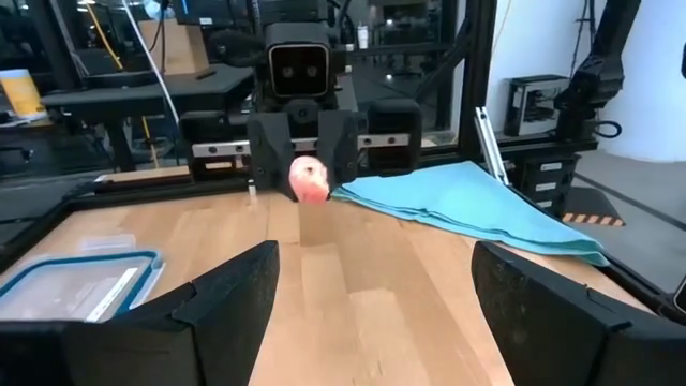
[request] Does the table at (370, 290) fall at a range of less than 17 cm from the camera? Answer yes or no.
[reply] No
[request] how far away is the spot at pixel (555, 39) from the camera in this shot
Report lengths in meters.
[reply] 2.865 m
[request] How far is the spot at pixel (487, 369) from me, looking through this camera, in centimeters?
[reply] 28.4 cm
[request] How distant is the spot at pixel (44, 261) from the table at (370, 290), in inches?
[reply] 16.6 in
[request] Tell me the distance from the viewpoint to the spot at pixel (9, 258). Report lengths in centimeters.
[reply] 45.3 cm
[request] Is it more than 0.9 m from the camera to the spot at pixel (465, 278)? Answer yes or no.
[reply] No
